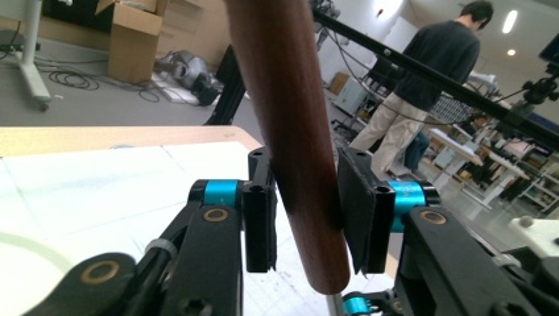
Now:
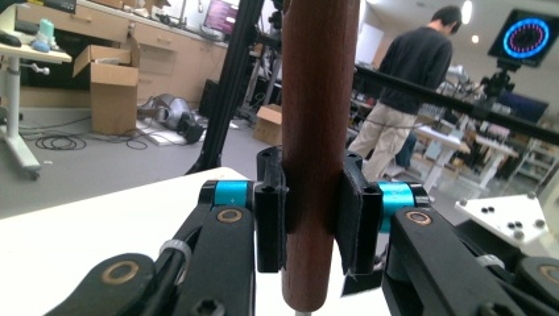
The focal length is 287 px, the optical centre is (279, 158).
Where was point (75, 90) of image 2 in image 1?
[96, 30]
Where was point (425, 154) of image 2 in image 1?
[434, 161]
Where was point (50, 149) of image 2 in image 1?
[63, 84]
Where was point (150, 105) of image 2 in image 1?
[169, 60]
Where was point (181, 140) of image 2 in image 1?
[194, 100]
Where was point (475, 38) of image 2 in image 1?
[511, 52]
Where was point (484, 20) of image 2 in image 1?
[527, 32]
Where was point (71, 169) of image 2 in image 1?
[81, 107]
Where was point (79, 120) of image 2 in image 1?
[96, 61]
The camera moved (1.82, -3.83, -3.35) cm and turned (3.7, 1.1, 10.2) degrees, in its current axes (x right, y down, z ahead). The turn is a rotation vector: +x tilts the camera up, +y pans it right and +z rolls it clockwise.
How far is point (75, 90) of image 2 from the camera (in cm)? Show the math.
In image 1: (96, 30)
Lens distortion: small
Without the rotation = (96, 30) rotated by (-3.7, -1.1, -10.2) degrees = (74, 84)
Disparity in y = 84 − 90 = -6 px, too small to triangulate
Depth ≈ 227.3 cm
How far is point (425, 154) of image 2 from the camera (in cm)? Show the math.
In image 1: (434, 161)
Lens distortion: small
Without the rotation = (434, 161) rotated by (-3.7, -1.1, -10.2) degrees = (427, 153)
Disparity in x = 427 − 425 = 2 px, too small to triangulate
Depth ≈ 472.7 cm
